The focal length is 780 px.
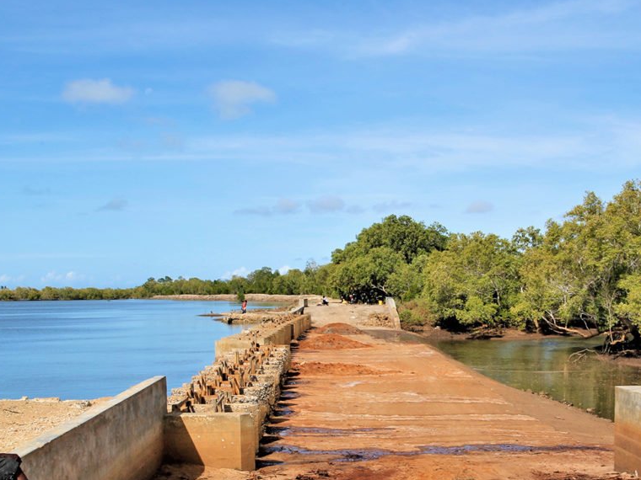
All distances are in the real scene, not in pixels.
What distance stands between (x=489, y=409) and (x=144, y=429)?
33.9ft

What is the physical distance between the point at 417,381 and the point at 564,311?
12755 millimetres

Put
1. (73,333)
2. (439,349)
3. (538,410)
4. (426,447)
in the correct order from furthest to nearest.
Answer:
(73,333) > (439,349) > (538,410) > (426,447)

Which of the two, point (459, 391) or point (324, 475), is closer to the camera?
point (324, 475)

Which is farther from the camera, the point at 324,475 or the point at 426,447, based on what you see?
the point at 426,447

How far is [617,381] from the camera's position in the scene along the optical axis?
25841 mm

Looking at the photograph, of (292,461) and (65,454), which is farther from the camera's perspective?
(292,461)

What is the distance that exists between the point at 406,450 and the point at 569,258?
21.5 m

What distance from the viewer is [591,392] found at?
23221 millimetres

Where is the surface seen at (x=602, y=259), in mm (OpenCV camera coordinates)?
(11703, 822, 31511)

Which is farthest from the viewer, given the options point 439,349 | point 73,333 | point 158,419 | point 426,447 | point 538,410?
point 73,333

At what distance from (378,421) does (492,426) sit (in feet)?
7.92

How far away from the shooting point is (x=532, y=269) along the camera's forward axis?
37.7 meters

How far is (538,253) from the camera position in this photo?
125 ft

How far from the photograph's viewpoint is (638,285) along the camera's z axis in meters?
29.5

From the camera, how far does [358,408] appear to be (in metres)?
18.1

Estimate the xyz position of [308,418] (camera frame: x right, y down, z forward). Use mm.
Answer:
(-261, 3899, 16909)

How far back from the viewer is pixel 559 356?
112 ft

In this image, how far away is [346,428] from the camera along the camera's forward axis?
1576cm

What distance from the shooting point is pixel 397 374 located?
24737 mm

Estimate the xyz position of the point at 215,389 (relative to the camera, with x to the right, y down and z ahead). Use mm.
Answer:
(-1956, 2810, 14647)

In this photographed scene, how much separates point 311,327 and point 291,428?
31761mm

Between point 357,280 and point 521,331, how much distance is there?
2722 cm
